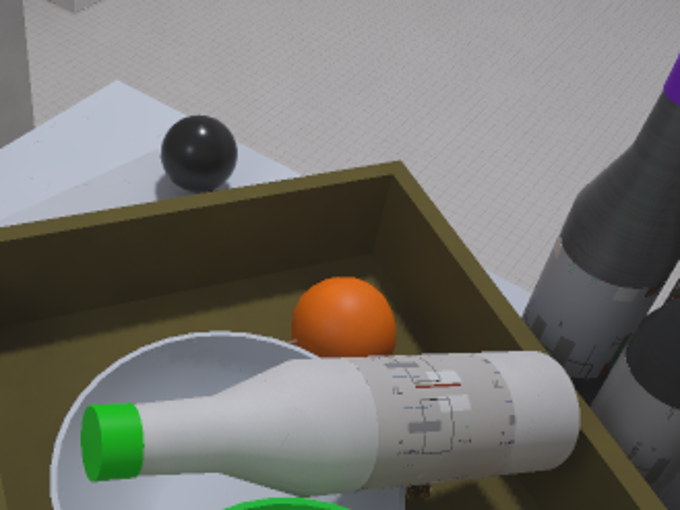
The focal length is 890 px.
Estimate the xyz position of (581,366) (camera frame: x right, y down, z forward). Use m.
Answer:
(0.136, 0.064, 0.525)

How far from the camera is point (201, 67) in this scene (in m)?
2.07

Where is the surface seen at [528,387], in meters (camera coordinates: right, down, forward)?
(0.087, 0.062, 0.429)

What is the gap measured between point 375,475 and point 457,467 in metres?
0.04

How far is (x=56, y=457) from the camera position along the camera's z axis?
41.0cm

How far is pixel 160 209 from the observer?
52.6 centimetres

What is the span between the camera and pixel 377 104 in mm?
2068

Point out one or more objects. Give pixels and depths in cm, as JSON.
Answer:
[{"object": "ball", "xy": [199, 153], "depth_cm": 61.7}]

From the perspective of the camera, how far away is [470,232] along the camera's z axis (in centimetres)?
178.8

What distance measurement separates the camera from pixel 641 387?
454 mm

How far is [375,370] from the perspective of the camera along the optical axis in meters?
0.40

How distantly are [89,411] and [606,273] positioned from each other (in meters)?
0.28

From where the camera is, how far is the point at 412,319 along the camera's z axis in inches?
23.43
